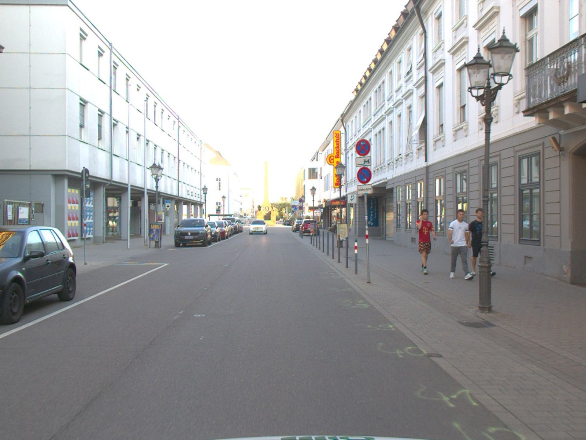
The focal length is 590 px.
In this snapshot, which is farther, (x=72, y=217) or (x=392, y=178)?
(x=392, y=178)

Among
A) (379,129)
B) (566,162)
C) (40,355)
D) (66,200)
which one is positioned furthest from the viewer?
(379,129)

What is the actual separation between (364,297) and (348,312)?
2.07m

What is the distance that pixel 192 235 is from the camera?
3293 centimetres

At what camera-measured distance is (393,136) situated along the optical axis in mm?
35818

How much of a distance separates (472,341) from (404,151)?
1016 inches

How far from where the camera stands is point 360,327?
28.1ft

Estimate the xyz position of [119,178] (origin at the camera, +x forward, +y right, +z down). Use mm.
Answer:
(38215, -11183, -2574)

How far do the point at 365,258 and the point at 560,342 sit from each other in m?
16.1

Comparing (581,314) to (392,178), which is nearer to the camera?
(581,314)

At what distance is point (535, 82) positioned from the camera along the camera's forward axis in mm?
14513

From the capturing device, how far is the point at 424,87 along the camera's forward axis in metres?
28.4

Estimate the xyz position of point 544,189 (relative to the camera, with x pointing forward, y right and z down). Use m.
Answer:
(15.78, 6.74, -0.77)

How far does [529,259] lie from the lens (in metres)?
16.9

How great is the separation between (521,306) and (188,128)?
203ft

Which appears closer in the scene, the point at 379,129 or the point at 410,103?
the point at 410,103

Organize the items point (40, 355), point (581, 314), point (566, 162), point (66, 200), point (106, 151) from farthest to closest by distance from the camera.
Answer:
point (106, 151) → point (66, 200) → point (566, 162) → point (581, 314) → point (40, 355)

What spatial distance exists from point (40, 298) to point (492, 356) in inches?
286

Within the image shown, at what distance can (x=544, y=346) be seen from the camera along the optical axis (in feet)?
24.6

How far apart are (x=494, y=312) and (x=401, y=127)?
79.5 feet

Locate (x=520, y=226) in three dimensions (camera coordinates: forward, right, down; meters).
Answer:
(17.38, 6.70, 0.17)

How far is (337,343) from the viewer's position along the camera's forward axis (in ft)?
24.5

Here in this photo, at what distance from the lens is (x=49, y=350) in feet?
23.6
